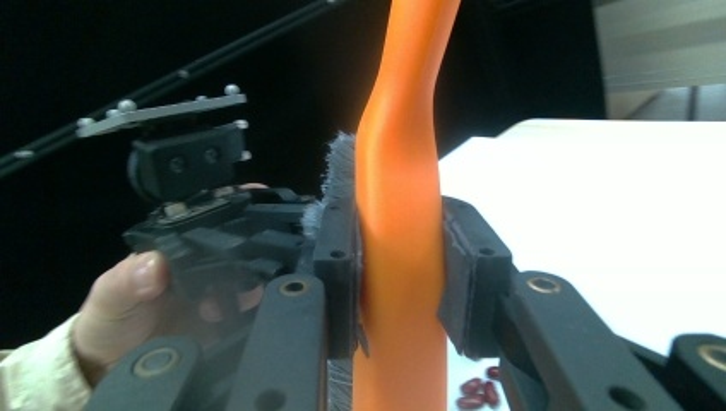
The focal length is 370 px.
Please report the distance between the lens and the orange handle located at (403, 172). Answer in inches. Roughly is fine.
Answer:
From the lens, the orange handle located at (403, 172) is about 3 inches away.
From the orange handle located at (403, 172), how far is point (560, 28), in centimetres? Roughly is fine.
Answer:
The 3D distance between the orange handle located at (403, 172) and point (560, 28) comes to 131 centimetres.
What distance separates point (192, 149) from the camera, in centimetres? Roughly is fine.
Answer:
The camera is separated from point (192, 149) by 19 centimetres.
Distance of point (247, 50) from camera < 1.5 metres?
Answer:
yes
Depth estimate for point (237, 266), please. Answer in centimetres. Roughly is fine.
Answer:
The distance between the lens and point (237, 266) is 14 centimetres.
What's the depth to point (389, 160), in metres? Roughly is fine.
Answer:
Looking through the camera, point (389, 160) is about 0.08 metres away.
